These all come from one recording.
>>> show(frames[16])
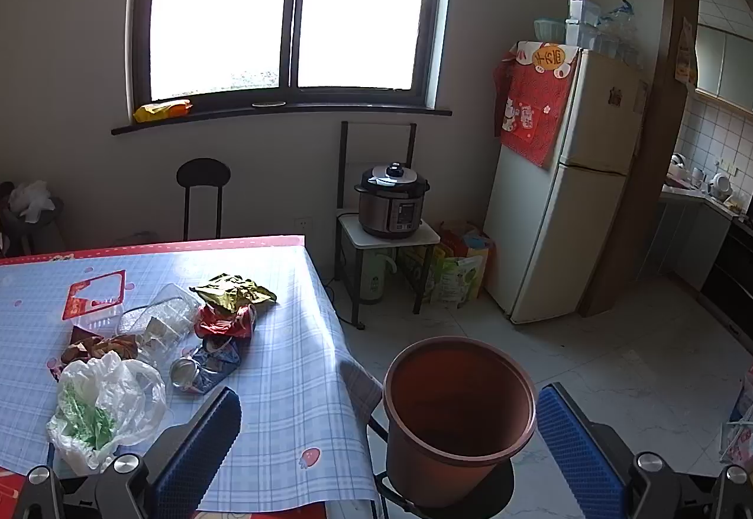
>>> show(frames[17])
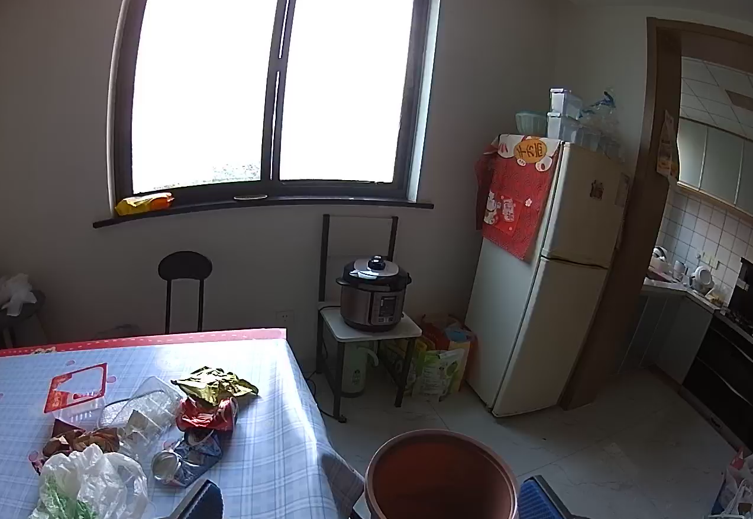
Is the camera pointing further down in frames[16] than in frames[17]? yes
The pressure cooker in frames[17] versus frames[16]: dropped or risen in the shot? dropped
